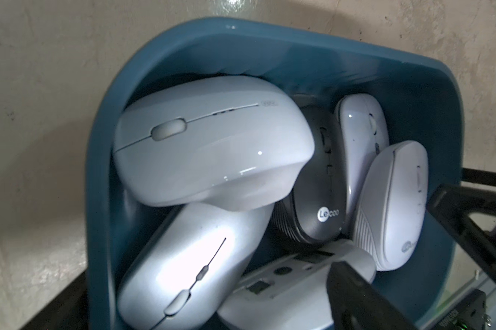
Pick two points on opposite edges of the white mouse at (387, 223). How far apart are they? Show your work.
Physical size: about 8.0 cm
Edges: (377, 269), (407, 141)
Apparent size = sqrt((407 - 377)^2 + (269 - 141)^2) = 131 px
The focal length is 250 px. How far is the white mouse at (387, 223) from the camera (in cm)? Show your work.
Distance = focal length * physical size / apparent size = 250 * 8.0 / 131 = 15.3 cm
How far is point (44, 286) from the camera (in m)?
0.121
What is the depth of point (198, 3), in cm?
14.8
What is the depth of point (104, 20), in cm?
12.6
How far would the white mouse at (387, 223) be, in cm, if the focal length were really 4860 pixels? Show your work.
Distance = focal length * physical size / apparent size = 4860 * 8.0 / 131 = 296.8 cm
